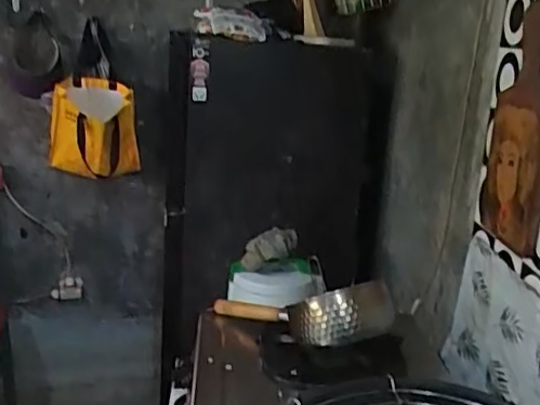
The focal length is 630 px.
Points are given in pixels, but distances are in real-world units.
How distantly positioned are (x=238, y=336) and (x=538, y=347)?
45.4 centimetres

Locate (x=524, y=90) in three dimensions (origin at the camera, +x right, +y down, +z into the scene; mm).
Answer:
(367, -162, 906)

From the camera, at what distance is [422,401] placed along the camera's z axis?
655 millimetres

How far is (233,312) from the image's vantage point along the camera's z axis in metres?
1.03

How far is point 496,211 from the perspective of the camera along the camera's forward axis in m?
0.97

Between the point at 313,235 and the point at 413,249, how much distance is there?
1.004 ft

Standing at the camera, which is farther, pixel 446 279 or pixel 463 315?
pixel 446 279

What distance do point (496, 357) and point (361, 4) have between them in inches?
55.12

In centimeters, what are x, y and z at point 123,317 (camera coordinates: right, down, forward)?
(-49.5, 39.1, 214.7)

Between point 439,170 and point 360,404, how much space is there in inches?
31.46

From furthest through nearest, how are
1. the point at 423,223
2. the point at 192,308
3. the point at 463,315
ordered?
the point at 192,308 > the point at 423,223 > the point at 463,315

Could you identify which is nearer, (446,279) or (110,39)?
(446,279)

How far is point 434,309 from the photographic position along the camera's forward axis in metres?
1.28

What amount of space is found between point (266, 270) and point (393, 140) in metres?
0.47

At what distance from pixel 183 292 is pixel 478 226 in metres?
0.82

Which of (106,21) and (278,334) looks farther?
(106,21)

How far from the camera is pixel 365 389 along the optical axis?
670 millimetres

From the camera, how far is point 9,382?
1.95 meters

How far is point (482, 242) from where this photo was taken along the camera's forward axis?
1037 millimetres

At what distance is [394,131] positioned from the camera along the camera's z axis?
64.00 inches

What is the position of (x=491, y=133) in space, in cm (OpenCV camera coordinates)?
(36.2, -11.2, 102.4)

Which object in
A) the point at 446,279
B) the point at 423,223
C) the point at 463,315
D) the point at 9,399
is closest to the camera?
the point at 463,315

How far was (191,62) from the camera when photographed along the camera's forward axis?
4.489ft
